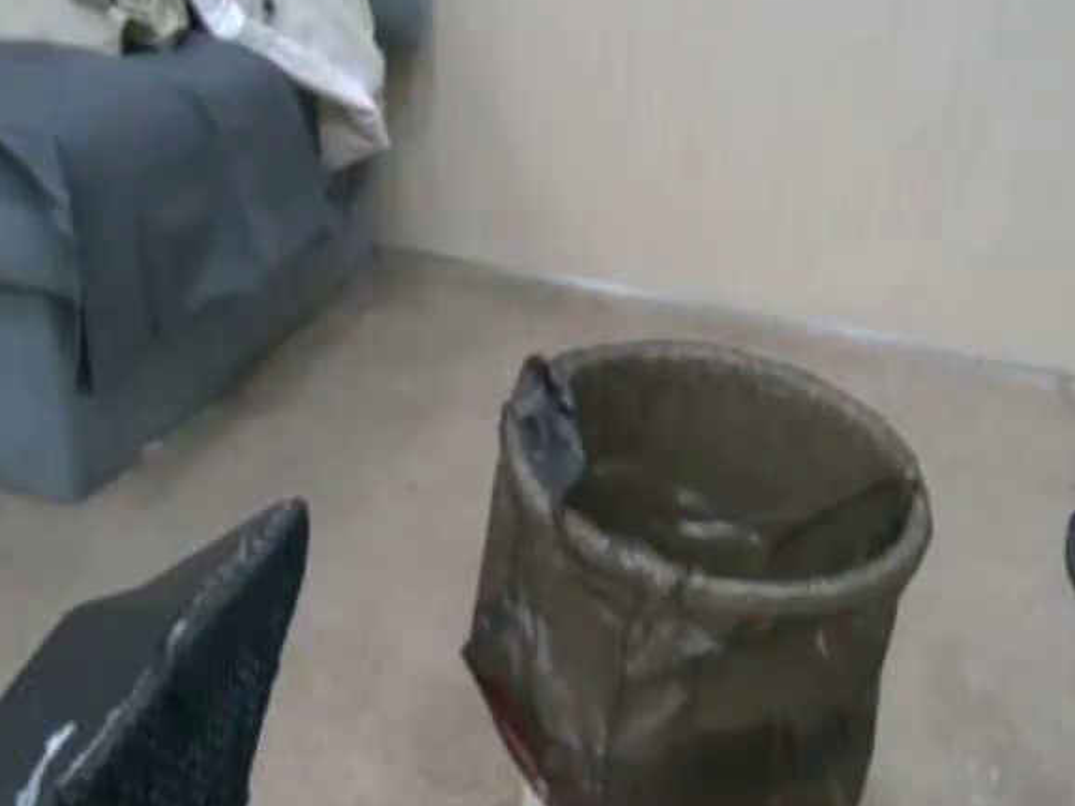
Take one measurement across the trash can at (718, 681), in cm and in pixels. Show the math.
True span ≈ 23.2 cm
Edges: (473, 616), (873, 723)
Apparent span = √((873 − 473)² + (723 − 616)²) = 414 px
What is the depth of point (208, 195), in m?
0.969
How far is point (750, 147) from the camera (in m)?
1.413
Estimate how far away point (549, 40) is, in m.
1.394
